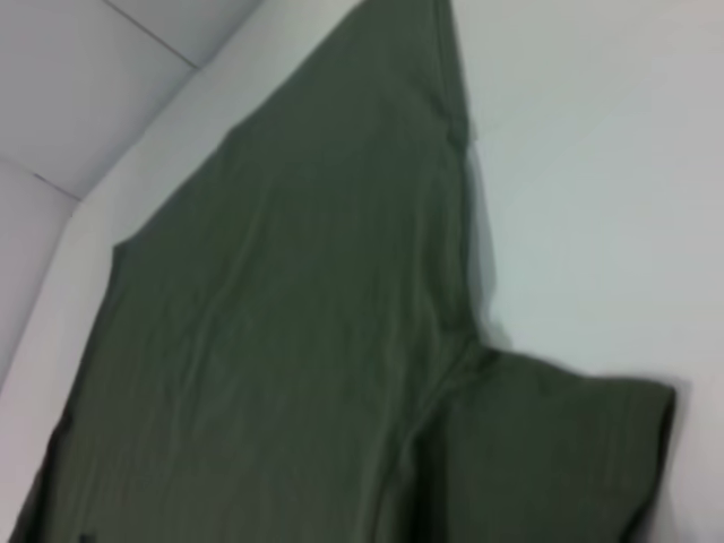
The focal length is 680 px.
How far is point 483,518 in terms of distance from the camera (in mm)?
257

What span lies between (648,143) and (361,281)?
173 mm

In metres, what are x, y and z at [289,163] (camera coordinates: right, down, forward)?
(-0.067, -0.094, 0.580)

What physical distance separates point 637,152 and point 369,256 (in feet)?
0.544

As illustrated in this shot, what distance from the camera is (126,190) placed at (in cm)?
99.8

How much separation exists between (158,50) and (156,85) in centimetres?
6.1

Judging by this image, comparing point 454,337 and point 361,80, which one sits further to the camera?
point 361,80

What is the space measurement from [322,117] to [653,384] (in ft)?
1.314

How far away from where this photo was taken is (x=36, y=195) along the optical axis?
1174 millimetres

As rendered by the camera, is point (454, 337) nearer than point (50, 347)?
Yes

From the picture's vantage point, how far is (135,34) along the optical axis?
97.3 centimetres

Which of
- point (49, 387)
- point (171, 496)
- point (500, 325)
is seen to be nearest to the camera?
point (500, 325)

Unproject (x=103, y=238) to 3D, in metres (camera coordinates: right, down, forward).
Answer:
(-0.367, -0.051, 0.958)

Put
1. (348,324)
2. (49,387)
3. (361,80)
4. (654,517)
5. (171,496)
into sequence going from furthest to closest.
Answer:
(49,387) > (361,80) > (171,496) > (348,324) > (654,517)

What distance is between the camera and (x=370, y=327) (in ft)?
1.215

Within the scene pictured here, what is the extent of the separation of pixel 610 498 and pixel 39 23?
3.297 ft

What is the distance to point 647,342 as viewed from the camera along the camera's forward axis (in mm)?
249

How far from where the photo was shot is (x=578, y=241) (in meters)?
0.298

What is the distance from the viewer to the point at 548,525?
23.7 centimetres

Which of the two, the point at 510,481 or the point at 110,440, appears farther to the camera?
the point at 110,440

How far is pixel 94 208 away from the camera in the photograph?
3.632ft

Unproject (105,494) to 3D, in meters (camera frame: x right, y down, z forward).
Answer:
(-0.199, 0.167, 0.524)

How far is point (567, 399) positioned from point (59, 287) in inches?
36.15
